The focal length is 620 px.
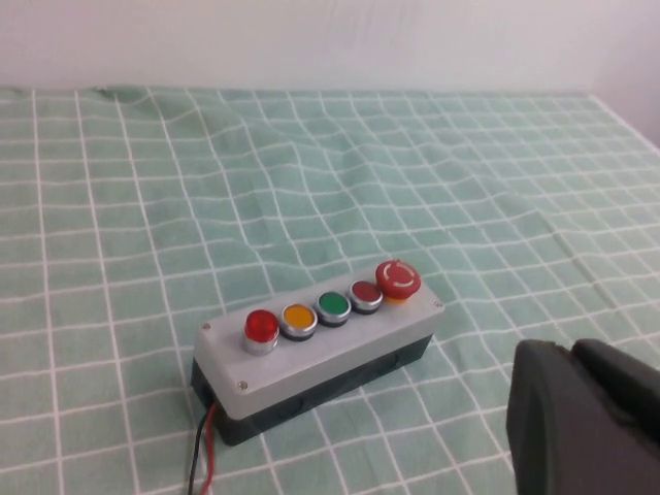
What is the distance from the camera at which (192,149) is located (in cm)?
75.2

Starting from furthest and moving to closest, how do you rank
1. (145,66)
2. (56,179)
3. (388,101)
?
(388,101) > (145,66) > (56,179)

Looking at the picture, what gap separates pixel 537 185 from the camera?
83.6 cm

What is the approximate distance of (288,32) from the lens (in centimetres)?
83.3

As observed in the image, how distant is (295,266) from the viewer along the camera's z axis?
630 mm

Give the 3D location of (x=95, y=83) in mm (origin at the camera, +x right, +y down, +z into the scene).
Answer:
(-287, -219, 795)

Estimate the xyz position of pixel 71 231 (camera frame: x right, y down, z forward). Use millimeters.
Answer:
(-245, -24, 613)

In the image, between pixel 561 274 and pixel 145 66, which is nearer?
pixel 561 274

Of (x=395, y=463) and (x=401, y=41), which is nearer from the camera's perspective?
(x=395, y=463)

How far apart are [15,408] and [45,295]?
0.116m

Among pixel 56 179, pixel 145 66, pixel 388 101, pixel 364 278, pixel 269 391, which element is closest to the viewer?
pixel 269 391

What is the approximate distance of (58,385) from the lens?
48.7 centimetres

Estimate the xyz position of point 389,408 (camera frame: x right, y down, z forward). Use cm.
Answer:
(5.5, 12.7, 52.1)

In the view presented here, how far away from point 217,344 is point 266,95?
0.509 meters

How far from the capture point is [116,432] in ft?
1.528

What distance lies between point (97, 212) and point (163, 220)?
0.065 metres

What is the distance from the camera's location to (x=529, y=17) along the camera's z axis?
3.132ft

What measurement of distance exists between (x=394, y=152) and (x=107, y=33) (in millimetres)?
384

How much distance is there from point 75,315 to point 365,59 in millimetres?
568

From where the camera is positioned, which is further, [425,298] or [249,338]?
[425,298]

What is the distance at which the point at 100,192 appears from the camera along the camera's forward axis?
664 millimetres

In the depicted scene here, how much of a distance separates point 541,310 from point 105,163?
49.7cm

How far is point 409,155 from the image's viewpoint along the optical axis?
83.6 centimetres
